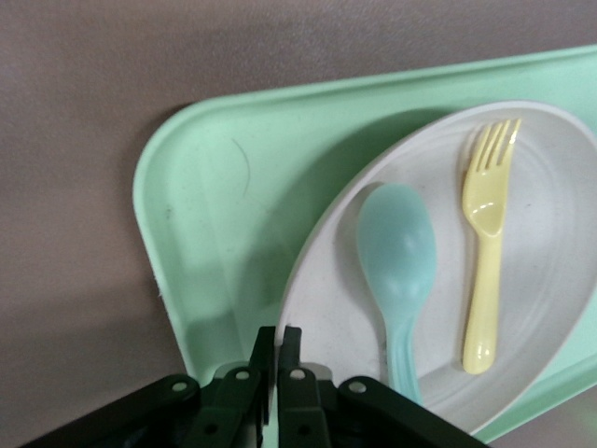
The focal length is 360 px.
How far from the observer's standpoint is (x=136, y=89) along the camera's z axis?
117 mm

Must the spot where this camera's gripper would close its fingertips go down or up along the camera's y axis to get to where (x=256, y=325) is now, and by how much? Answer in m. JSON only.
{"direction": "up", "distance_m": 0.018}

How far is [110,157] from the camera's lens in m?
0.121

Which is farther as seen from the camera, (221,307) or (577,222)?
(577,222)

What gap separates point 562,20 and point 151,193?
202 mm

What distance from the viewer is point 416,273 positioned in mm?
154

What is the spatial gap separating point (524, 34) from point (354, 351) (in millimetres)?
170

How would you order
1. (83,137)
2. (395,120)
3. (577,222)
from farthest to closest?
1. (577,222)
2. (395,120)
3. (83,137)

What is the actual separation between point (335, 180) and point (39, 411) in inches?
5.94

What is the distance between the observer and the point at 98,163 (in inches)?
4.75

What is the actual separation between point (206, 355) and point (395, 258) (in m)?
0.093

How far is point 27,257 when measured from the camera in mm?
123

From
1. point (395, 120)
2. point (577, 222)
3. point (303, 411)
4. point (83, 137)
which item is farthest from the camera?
point (577, 222)

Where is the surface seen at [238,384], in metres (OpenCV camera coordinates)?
(-0.020, 0.049, 0.114)

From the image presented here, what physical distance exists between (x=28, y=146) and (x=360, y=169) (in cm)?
11.9

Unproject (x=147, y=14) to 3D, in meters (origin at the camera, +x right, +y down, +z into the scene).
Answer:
(-0.048, -0.066, 0.111)

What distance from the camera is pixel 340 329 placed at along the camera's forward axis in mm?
171

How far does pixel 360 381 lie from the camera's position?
0.366 ft

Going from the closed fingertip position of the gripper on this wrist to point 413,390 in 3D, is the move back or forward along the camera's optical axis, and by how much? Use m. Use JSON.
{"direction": "forward", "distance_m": 0.031}

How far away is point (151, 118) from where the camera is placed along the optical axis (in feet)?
0.400

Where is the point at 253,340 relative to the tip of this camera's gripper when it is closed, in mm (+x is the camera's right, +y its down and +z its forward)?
(-12, -11, 1)

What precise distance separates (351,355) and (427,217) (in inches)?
3.04

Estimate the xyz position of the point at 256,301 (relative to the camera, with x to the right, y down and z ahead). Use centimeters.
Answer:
(-2.0, 3.2, 15.8)

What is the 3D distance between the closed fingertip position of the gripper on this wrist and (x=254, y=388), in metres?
0.054

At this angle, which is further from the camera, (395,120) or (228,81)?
(395,120)

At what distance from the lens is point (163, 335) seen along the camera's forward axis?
152 mm

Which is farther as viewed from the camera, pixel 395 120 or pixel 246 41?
pixel 395 120
